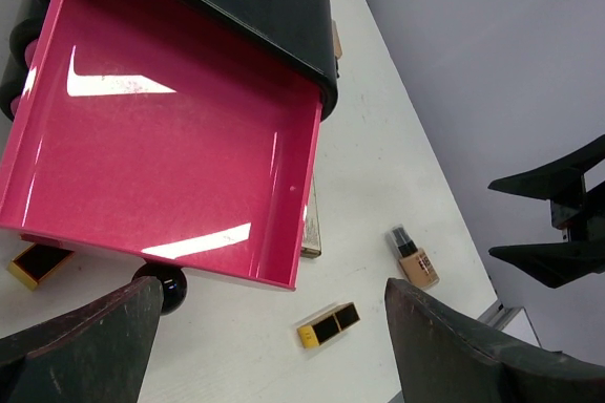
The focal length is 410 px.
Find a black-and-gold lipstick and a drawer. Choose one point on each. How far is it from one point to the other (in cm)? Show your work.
Black-and-gold lipstick: at (327, 325), depth ≈ 42.8 cm
Drawer: at (157, 154), depth ≈ 25.3 cm
Gap in the image plane ≈ 18.6 cm
Depth gap = 42.8 − 25.3 = 17.5 cm
Distance = √(gap in the image plane² + depth gap²) = √(18.6² + 17.5²) = 25.5 cm
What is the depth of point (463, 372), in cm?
8.5
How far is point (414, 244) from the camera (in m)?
0.576
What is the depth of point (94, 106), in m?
0.229
